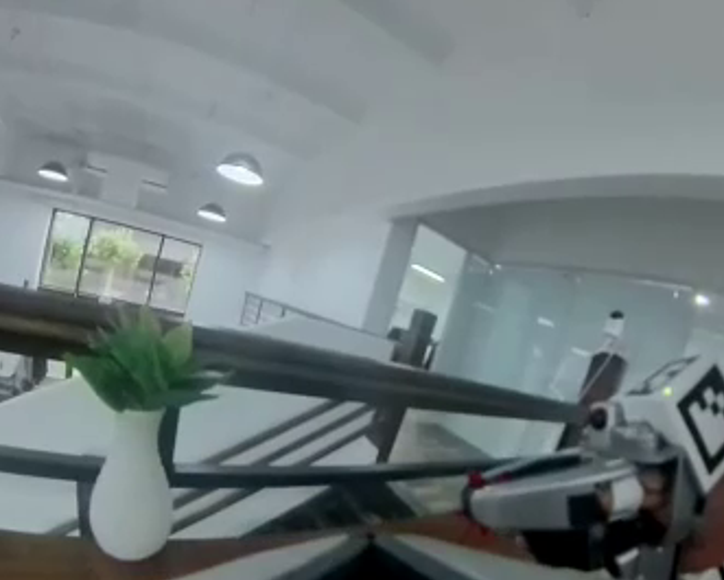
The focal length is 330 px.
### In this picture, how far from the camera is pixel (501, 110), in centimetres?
240

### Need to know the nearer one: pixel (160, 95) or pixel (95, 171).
pixel (160, 95)

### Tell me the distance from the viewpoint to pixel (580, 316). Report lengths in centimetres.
337

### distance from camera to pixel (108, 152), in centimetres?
488

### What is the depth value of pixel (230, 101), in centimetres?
421

